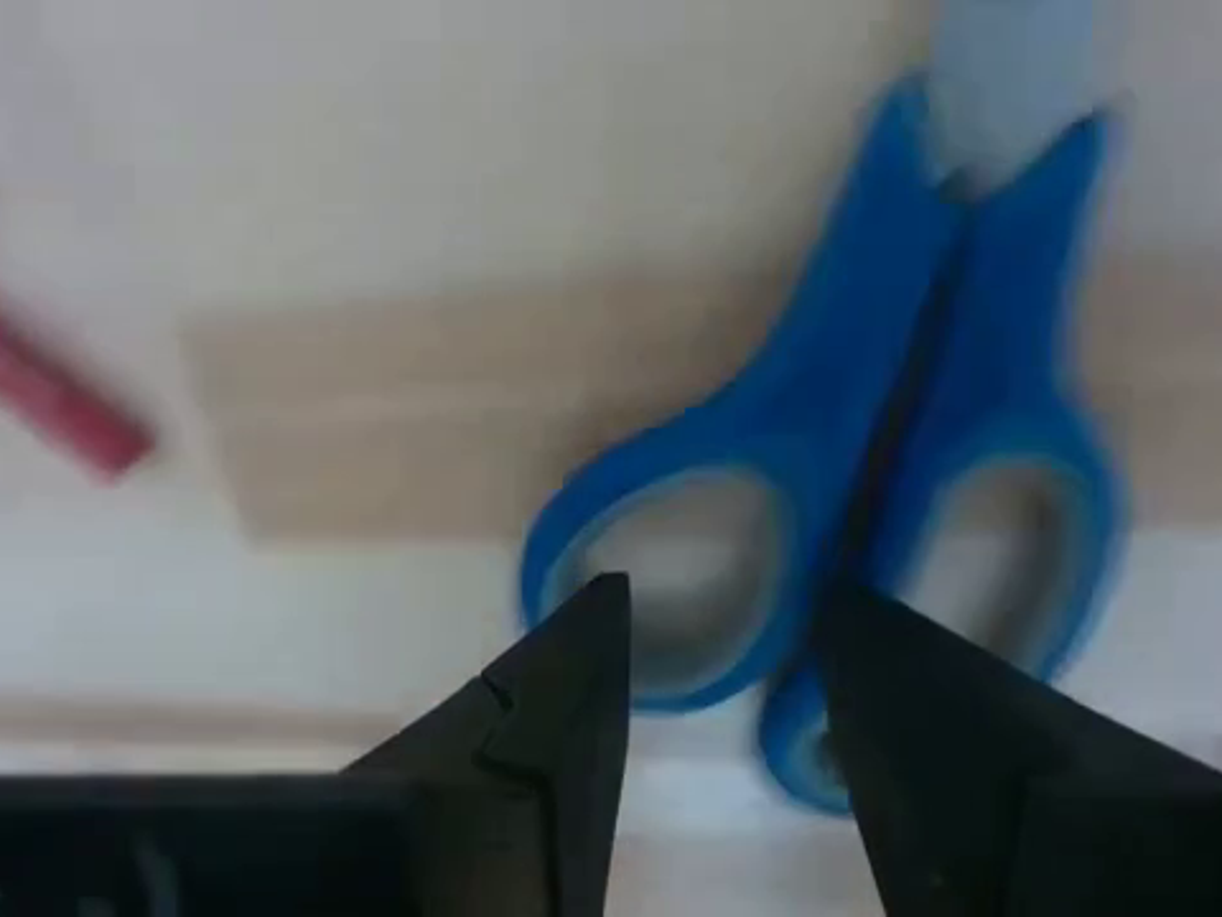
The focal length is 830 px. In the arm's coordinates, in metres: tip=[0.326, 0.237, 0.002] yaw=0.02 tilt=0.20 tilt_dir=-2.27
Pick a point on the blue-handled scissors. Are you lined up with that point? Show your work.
Blue-handled scissors: at (851, 510)
Going straight down, the gripper lands at: (729, 554)
Offset right in the image ~ 0.015 m
Offset up in the image ~ 0.012 m
Image right, in the arm's axes = (cos(yaw), sin(yaw)) = (cos(0.02), sin(0.02)) = (1.000, 0.020)
Image up, in the arm's axes = (-sin(yaw), cos(yaw)) = (-0.020, 1.000)
Move = offset right * image right + offset up * image up = 0.015 * (1.000, 0.020) + 0.012 * (-0.020, 1.000) = (0.015, 0.012) m
New position = tip + move = (0.326, 0.237) + (0.015, 0.012) = (0.341, 0.249) m
Length of the move = sqrt(0.015**2 + 0.012**2) = 0.019 m
Lined up (within 0.02 m)? 0.019 < 0.02, so yes
